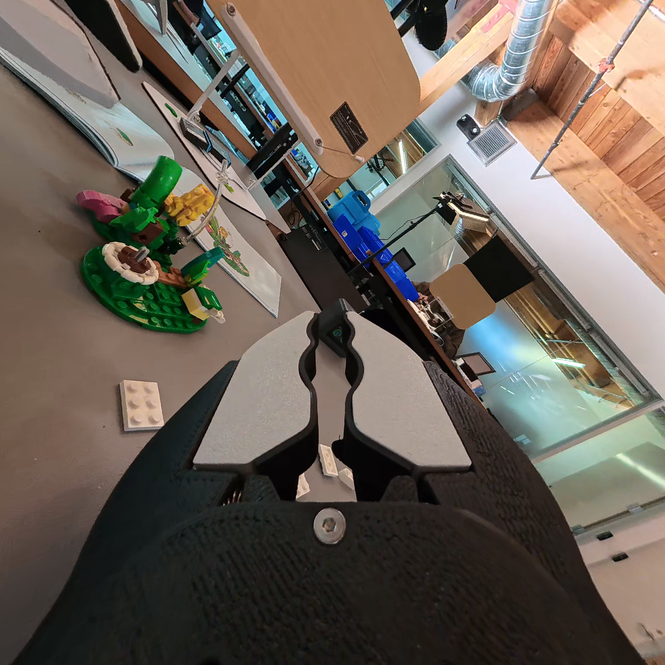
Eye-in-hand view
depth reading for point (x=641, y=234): 297 centimetres
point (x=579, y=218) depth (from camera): 321 centimetres
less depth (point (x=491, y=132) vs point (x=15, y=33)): Point (x=15, y=33)
